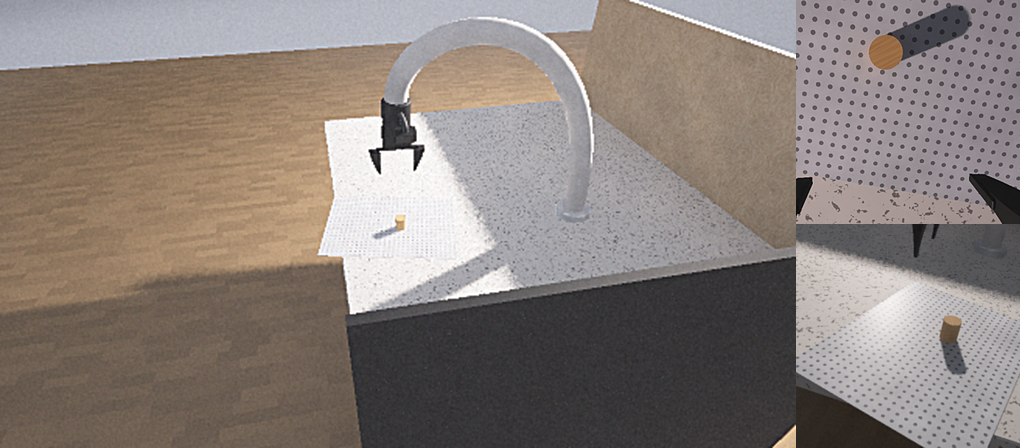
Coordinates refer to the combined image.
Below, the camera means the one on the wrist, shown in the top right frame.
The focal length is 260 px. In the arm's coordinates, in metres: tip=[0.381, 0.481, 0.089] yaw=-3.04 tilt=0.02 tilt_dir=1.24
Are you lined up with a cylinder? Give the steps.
Cylinder: pixel (885, 52)
Going straight down, the gripper lands at: (881, 116)
Error right in the picture ≈ 0.003 m
Error up in the picture ≈ 0.063 m
Picture right, in the arm's axes = (cos(yaw), sin(yaw)) = (cos(-3.04), sin(-3.04)) = (-0.995, -0.101)
Picture up, in the arm's axes = (-sin(yaw), cos(yaw)) = (0.101, -0.995)
Move = error right × picture right + error up × picture up = 0.003 × (-0.995, -0.101) + 0.063 × (0.101, -0.995) = (0.003, -0.063) m
New position = tip + move = (0.381, 0.481) + (0.003, -0.063) = (0.384, 0.418) m
Distance to move = √(0.003² + (-0.063)²) = 0.063 m
Lined up (within 0.02 m)? 0.063 ≥ 0.02, so no
